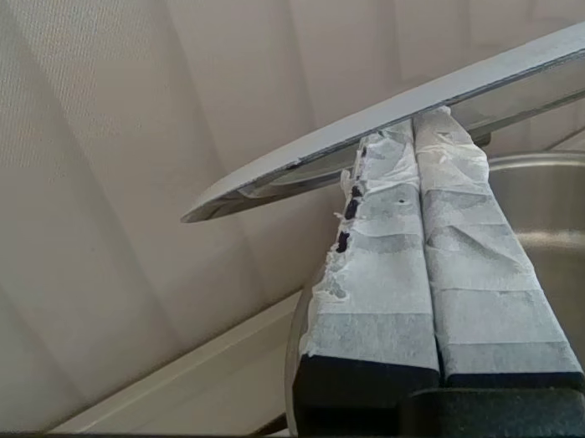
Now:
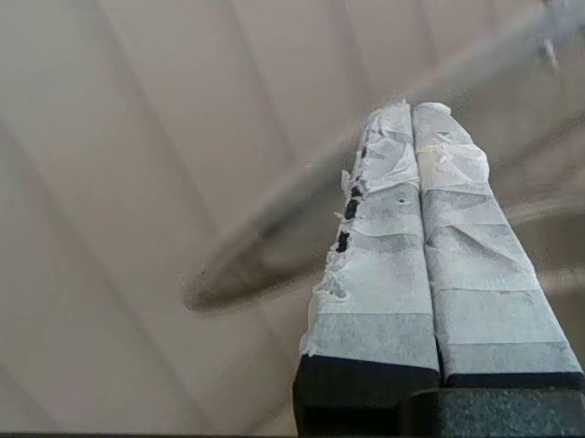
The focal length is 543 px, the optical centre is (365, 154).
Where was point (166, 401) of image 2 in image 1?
[129, 295]
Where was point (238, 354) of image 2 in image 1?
[211, 260]
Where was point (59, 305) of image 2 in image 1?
[27, 176]
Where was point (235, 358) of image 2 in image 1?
[207, 262]
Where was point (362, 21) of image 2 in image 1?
out of view
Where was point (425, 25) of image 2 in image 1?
out of view
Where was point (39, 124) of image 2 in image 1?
out of view
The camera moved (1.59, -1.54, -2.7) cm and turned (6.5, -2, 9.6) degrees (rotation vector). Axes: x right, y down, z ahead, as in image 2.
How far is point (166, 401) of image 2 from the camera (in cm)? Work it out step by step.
Same point in image 1: (129, 295)
Lens distortion: small
Without the rotation = (129, 295) rotated by (-6.5, 2, -9.6) degrees = (175, 398)
Parallax in x = 175 - 166 = 9 px, too small to triangulate
Depth: about 38.2 cm
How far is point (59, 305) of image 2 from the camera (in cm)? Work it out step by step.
Same point in image 1: (27, 176)
Lens distortion: small
Without the rotation = (27, 176) rotated by (-6.5, 2, -9.6) degrees = (61, 291)
Parallax in y = 291 - 305 = -14 px
Pixels from centre = 291 - 154 = 137 px
Depth = (focal length * move down - pixels from centre * move ahead) / parallax = (543 * (-1.54) - 137 * (-2.7)) / (-14) = (-836.22 - (-369.9)) / (-14) = -466.32 / (-14) = 33.3 cm
